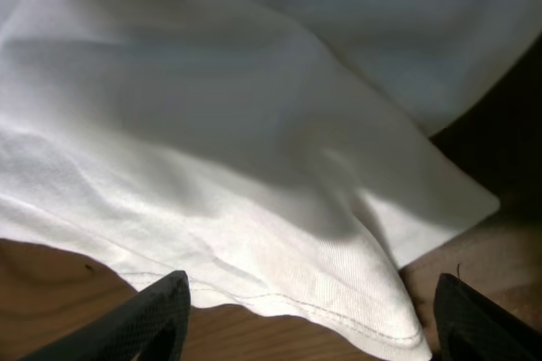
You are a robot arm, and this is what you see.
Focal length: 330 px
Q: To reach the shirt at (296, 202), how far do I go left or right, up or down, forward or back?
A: left by 0.5cm, up by 2.4cm, forward by 1.6cm
